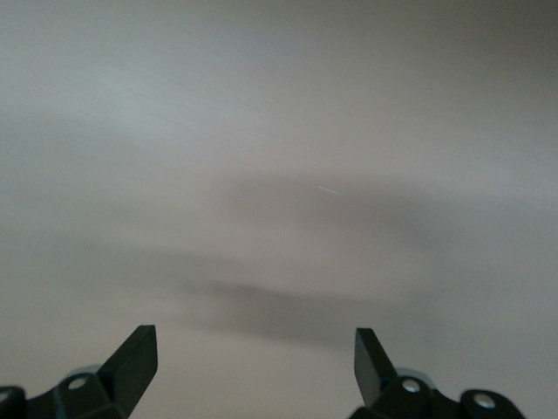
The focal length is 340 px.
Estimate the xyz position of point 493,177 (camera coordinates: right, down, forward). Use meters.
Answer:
(0.138, -0.022, 0.218)

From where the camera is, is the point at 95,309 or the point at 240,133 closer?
the point at 240,133

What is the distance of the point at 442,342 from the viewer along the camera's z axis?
239 millimetres

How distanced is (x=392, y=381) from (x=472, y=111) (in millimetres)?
177

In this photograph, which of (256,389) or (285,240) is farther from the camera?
(256,389)

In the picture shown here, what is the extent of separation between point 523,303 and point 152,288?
25.9 cm

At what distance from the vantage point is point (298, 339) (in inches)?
9.39

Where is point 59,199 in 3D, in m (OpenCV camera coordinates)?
(-0.146, -0.008, 0.221)

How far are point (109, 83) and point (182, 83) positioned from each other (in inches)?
1.80

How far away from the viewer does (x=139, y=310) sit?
235mm

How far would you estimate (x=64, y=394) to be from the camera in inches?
3.93

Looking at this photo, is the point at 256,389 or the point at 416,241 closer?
the point at 416,241

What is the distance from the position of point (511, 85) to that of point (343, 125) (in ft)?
0.351

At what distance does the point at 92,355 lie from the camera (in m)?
0.241

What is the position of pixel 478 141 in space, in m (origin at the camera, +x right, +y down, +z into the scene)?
(0.126, -0.044, 0.214)

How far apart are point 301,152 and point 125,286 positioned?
0.151m

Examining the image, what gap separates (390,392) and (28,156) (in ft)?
0.803

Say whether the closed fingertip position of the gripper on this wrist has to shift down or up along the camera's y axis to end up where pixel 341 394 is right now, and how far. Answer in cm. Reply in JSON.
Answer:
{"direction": "down", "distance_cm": 7.5}

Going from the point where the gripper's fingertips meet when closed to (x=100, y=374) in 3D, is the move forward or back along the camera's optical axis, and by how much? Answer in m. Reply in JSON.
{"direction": "back", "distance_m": 0.051}

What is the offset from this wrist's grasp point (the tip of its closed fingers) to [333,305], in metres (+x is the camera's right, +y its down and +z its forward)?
(0.047, 0.006, 0.070)

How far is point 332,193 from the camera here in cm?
22.0

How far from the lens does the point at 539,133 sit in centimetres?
21.3

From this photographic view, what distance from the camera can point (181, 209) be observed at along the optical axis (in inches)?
8.75

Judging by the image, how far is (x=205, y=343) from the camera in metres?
0.239

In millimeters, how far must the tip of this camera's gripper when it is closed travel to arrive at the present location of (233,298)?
73
